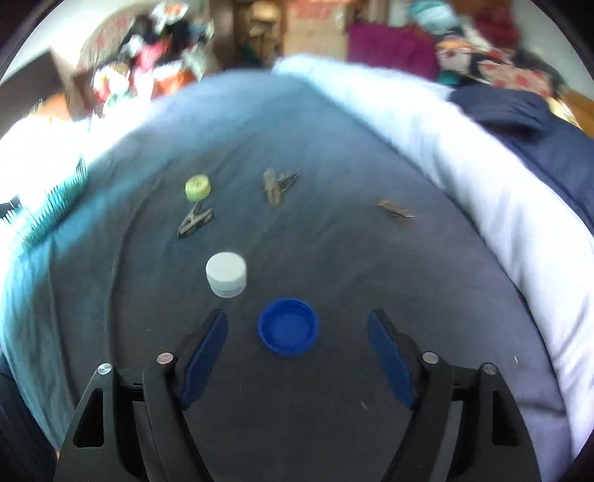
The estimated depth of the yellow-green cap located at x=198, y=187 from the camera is 9.1 inches.
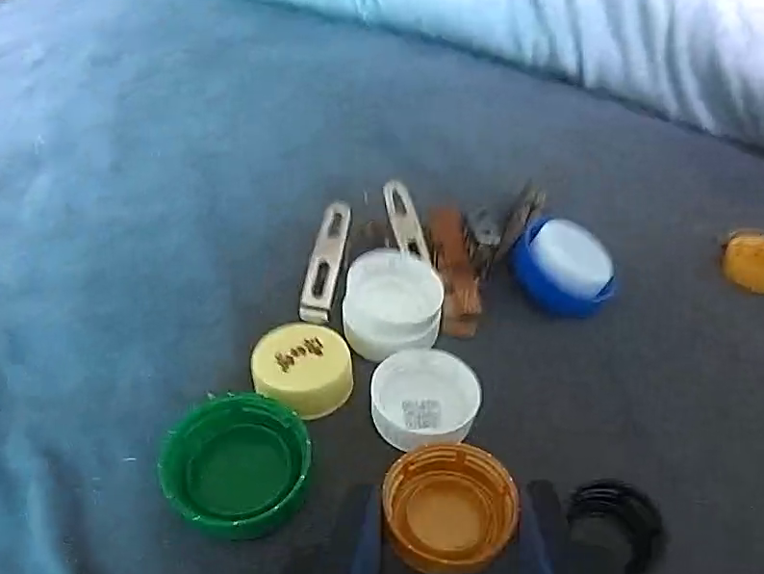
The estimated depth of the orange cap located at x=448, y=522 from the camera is 4.7 inches.
